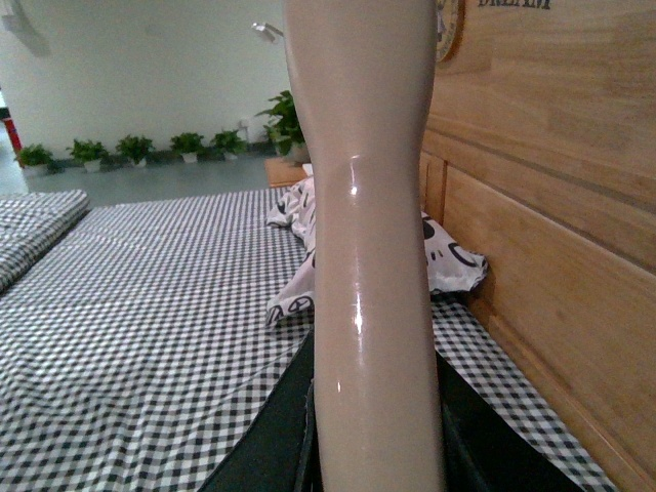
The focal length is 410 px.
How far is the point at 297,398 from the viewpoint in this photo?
0.075 metres

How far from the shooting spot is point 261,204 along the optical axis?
130.8cm

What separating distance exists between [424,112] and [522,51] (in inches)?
22.89

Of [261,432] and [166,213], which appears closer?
[261,432]

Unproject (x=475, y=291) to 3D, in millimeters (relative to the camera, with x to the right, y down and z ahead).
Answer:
(282, 78, 783)

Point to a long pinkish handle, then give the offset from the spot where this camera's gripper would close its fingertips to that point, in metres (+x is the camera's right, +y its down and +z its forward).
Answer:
(369, 205), offset (0.001, -0.032, -0.015)

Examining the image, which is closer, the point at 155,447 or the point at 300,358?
the point at 300,358

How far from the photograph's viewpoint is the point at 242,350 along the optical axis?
712 mm

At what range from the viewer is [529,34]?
0.547 meters

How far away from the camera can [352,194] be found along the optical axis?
3.42 inches

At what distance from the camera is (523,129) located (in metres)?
0.589

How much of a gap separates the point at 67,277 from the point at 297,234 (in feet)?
1.861

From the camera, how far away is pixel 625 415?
467mm

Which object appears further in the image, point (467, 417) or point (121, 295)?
point (121, 295)

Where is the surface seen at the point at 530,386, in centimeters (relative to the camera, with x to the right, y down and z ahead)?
(31.3, 21.1, 62.7)

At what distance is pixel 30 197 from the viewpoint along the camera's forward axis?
128.2 cm

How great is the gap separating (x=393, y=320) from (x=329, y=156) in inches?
1.61
